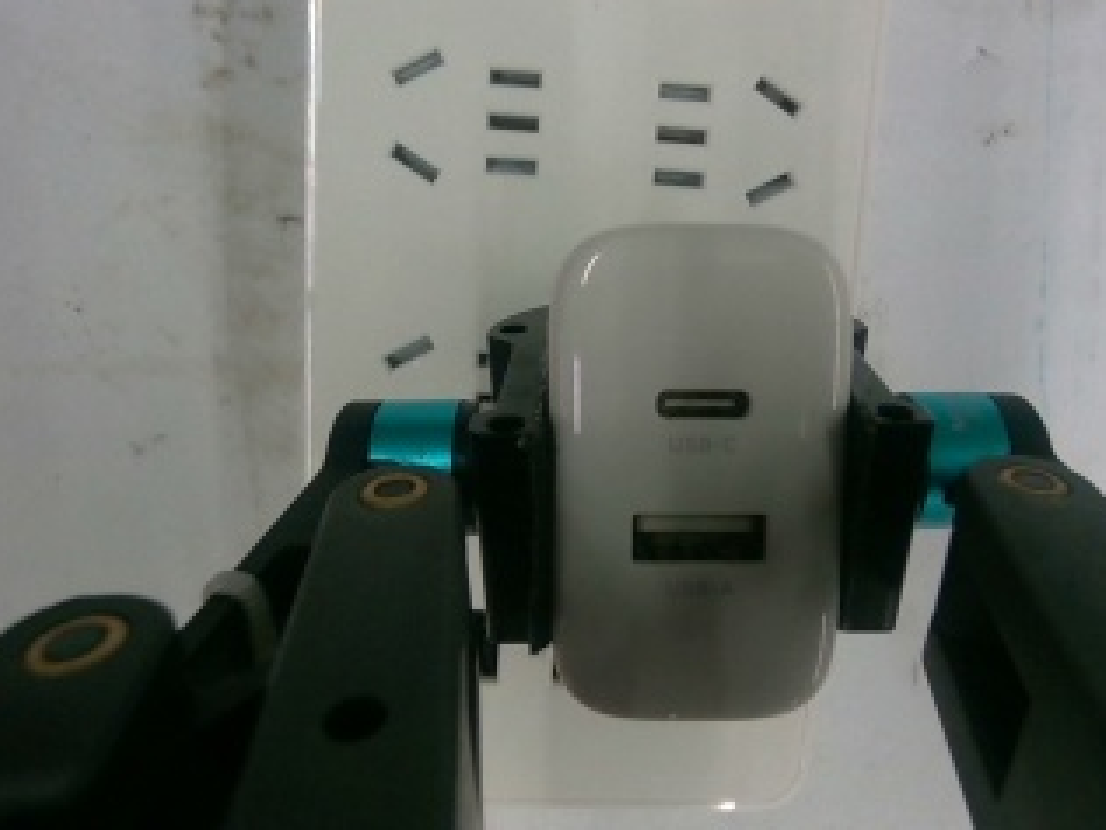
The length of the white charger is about 56mm.
